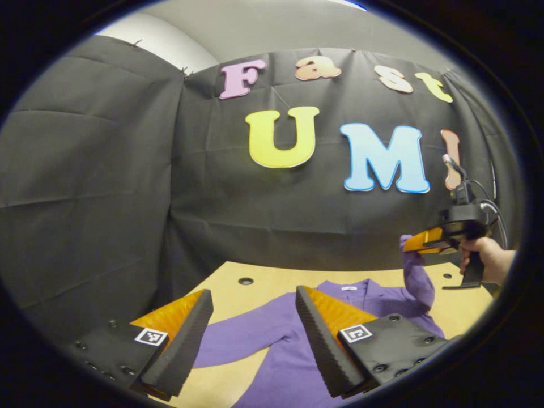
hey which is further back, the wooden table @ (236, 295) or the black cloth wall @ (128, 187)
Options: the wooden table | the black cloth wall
the black cloth wall
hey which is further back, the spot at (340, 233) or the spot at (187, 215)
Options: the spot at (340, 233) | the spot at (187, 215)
the spot at (187, 215)
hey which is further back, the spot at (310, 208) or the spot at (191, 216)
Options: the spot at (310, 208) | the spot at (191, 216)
the spot at (191, 216)
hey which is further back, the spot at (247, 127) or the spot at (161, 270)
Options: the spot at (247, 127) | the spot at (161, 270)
the spot at (161, 270)
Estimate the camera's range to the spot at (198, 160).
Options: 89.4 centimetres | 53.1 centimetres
89.4 centimetres
